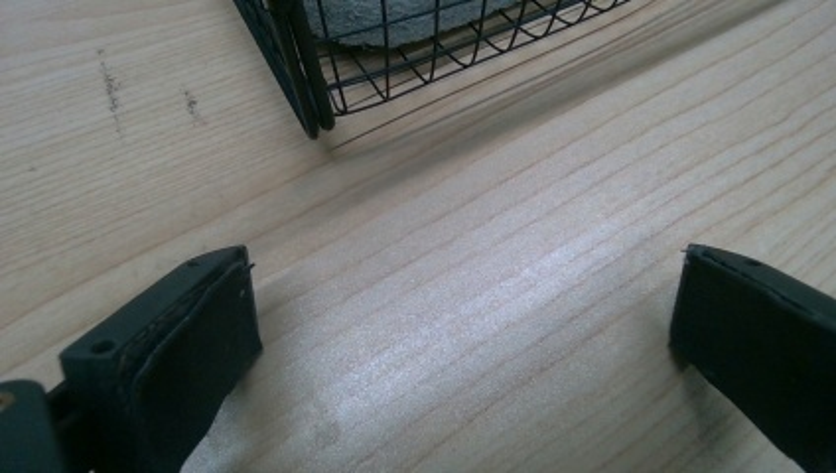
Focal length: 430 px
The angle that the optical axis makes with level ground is 63°.
